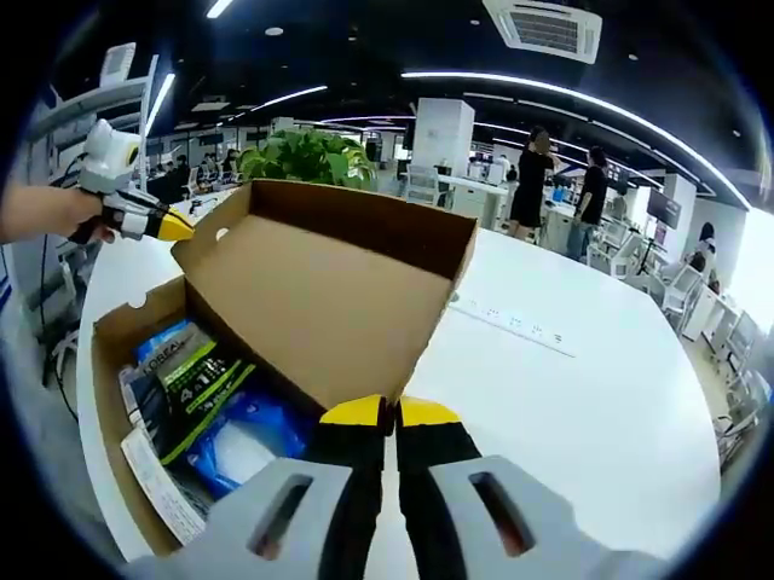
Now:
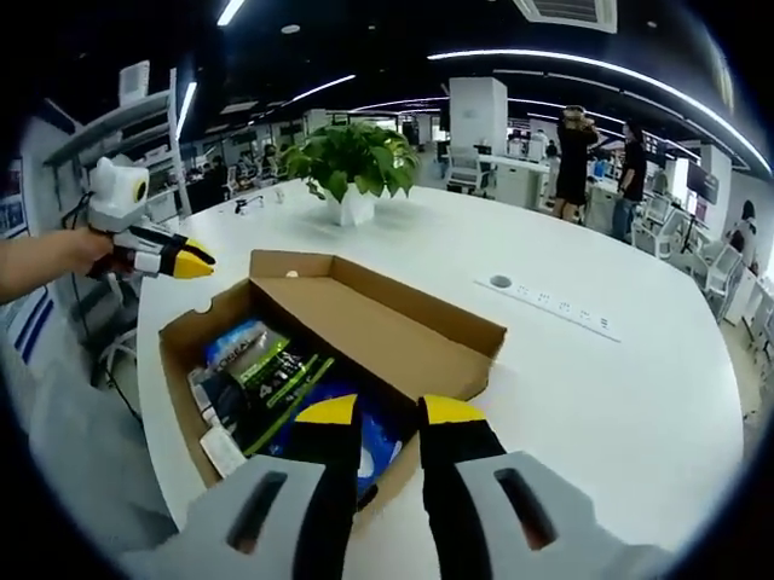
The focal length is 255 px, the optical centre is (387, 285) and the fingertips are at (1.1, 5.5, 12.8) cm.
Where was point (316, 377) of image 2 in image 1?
[236, 383]
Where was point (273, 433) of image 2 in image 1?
[193, 440]
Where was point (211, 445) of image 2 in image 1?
[130, 449]
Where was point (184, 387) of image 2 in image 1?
[113, 386]
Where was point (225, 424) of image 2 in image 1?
[148, 429]
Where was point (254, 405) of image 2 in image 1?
[175, 410]
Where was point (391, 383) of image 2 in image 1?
[304, 390]
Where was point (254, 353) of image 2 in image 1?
[182, 355]
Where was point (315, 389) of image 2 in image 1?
[235, 397]
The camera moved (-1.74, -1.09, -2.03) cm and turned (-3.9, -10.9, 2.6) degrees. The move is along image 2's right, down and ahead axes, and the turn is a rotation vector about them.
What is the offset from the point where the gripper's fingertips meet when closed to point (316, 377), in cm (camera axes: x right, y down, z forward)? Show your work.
In image 1: (236, 383)
Lens distortion: too large to triangulate
Estimated depth ≈ 20.0 cm
Right of the camera ≈ -6.0 cm
Down from the camera ≈ 7.7 cm
Offset = (right, down, depth) - fingertips = (-6.0, 7.7, 20.0) - (1.1, 5.5, 12.8) = (-7.1, 2.2, 7.2) cm
Between the fingers? no
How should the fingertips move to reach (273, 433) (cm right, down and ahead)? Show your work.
In image 1: (193, 440)
Lens distortion: too large to triangulate
Estimated depth ≈ 16.0 cm
Right of the camera ≈ -8.9 cm
Down from the camera ≈ 11.5 cm
Offset = (right, down, depth) - fingertips = (-8.9, 11.5, 16.0) - (1.1, 5.5, 12.8) = (-10.0, 6.0, 3.2) cm
Between the fingers? no
